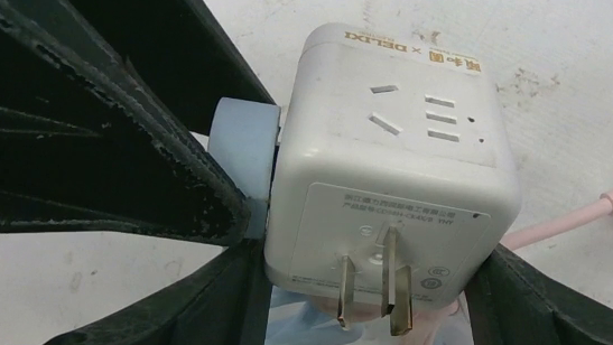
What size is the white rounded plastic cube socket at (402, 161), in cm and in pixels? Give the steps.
Physical span ≈ 7.2 cm
Edge pixels: (374, 302), (426, 44)
Apparent span = sqrt((426 - 374)^2 + (302 - 44)^2) = 263 px
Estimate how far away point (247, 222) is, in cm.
11.5
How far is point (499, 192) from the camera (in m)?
0.11
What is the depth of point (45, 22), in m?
0.08
